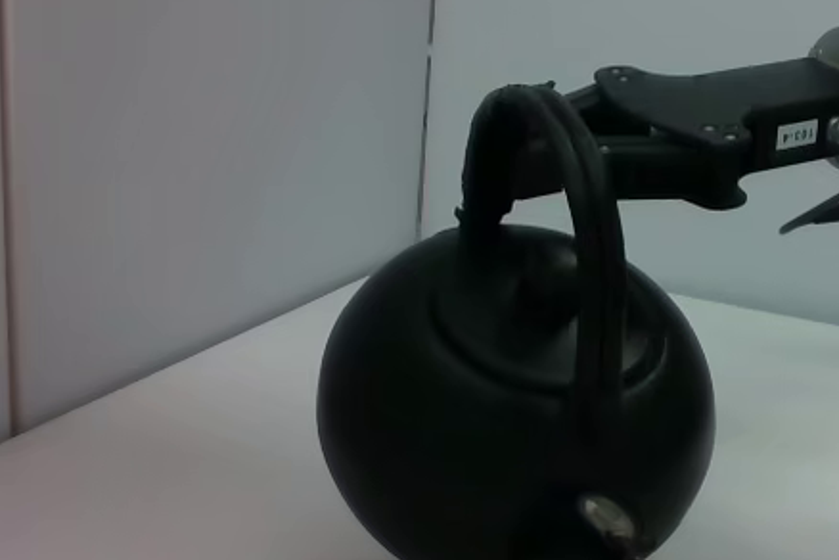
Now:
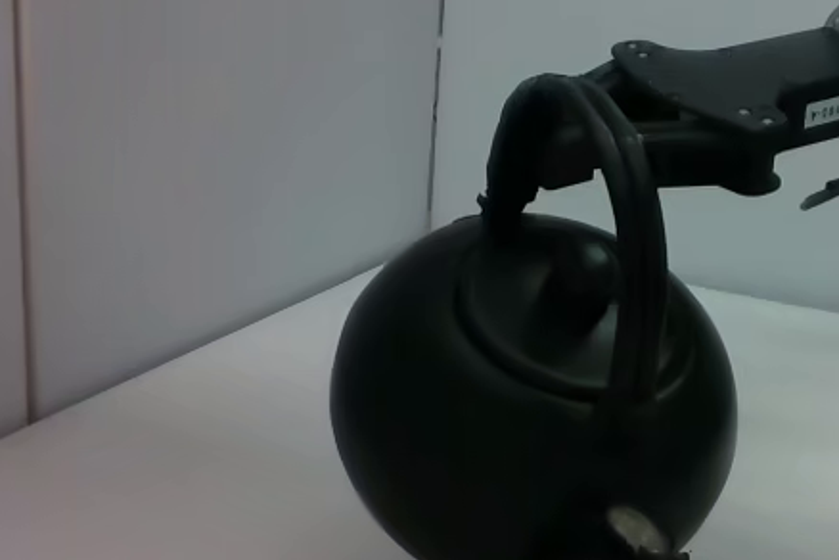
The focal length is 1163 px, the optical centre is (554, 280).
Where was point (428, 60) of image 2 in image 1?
[417, 69]
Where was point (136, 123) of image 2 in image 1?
[121, 134]
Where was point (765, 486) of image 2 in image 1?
[752, 499]
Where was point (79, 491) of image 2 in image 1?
[61, 505]
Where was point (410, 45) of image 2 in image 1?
[400, 54]
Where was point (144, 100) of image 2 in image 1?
[129, 111]
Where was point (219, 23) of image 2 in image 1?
[205, 34]
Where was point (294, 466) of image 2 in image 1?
[278, 480]
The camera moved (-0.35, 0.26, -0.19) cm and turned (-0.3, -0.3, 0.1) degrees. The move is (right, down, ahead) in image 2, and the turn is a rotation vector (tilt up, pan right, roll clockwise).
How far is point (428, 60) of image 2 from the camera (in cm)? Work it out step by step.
In image 1: (417, 69)
Lens distortion: small
Corrected for the turn = (417, 69) rotated by (0.3, 0.3, -0.1) degrees = (423, 63)
Parallax in x = 423 − 428 = -5 px, too small to triangulate
Depth ≈ 83.1 cm
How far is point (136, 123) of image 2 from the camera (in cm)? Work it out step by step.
In image 1: (121, 134)
Lens distortion: small
Corrected for the turn = (121, 134) rotated by (0.3, 0.3, -0.1) degrees = (127, 129)
Parallax in x = 127 − 136 = -9 px, too small to triangulate
Depth ≈ 55.9 cm
